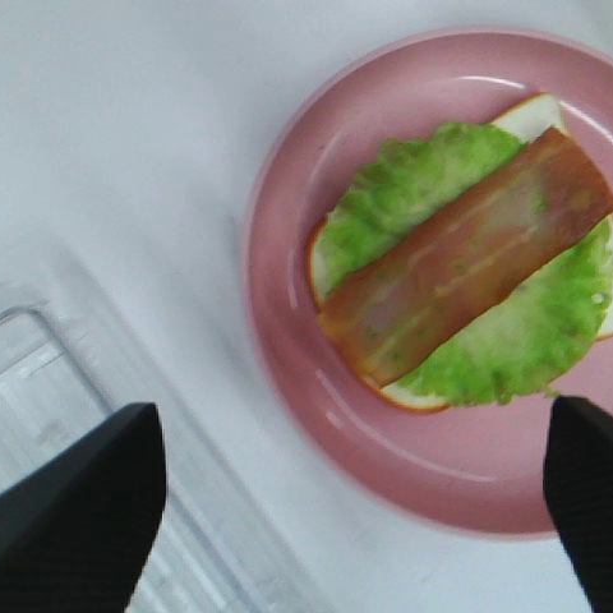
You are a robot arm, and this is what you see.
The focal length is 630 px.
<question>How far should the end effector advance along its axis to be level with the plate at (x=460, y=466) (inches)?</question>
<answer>4.8</answer>
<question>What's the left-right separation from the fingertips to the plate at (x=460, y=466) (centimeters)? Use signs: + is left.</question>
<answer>-4.7</answer>
